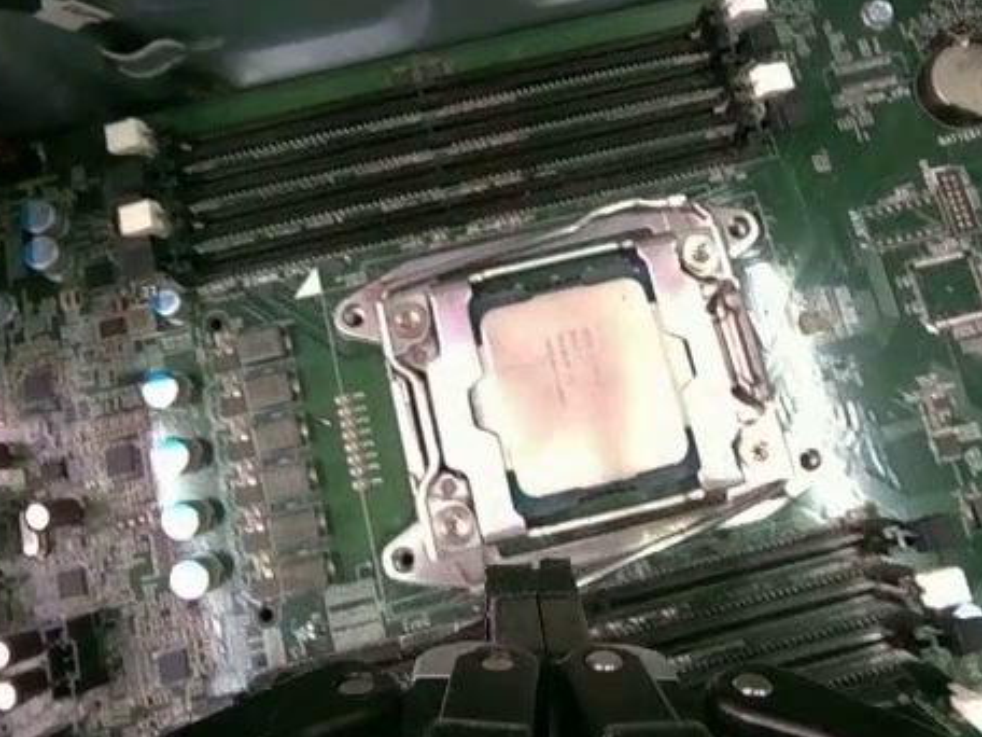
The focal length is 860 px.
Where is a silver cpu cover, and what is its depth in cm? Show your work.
Position in the image: (586, 404)
Endpoints: (402, 424), (758, 349)
Span in pixels = sqrt((758 - 402)^2 + (424 - 349)^2) = 364 px
True span: about 8.3 cm
Distance from the camera = focal length * true span / span in pixels = 860 * 8.3 / 364 = 19.6 cm
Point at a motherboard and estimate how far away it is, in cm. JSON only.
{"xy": [746, 300], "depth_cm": 20.2}
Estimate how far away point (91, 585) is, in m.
0.187
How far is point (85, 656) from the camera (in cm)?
17.7
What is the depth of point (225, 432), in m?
0.194
